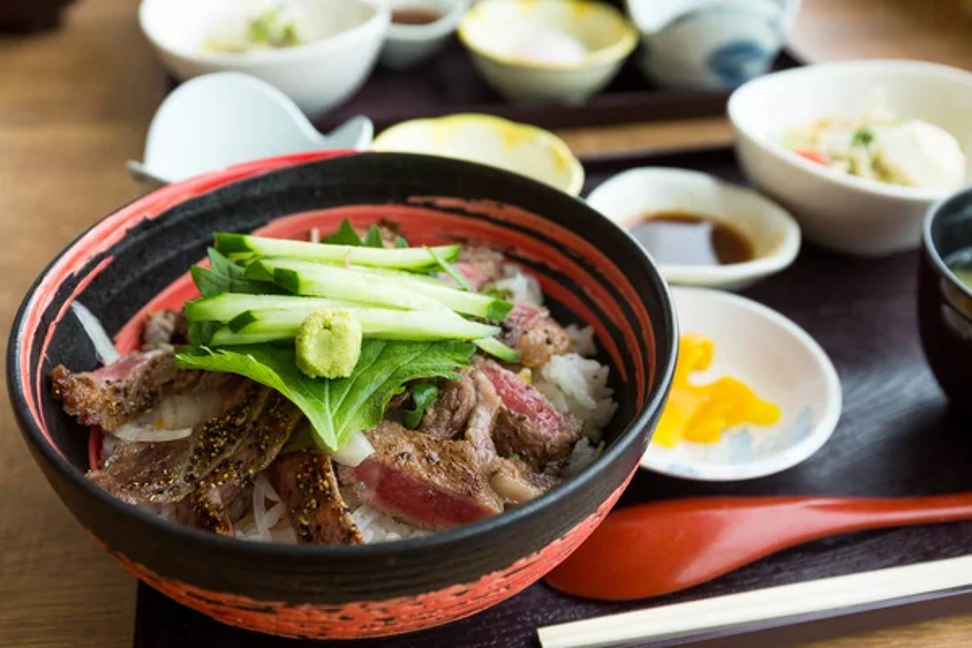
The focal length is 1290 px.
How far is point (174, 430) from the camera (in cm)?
34.5
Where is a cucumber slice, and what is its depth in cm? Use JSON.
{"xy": [368, 328], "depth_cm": 33.4}
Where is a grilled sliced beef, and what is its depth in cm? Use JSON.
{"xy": [182, 454], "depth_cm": 33.0}
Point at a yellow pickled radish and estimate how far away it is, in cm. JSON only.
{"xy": [707, 400], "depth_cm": 41.1}
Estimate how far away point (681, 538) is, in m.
0.35
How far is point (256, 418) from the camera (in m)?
0.33
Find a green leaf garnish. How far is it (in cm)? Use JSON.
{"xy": [341, 392], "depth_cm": 32.4}
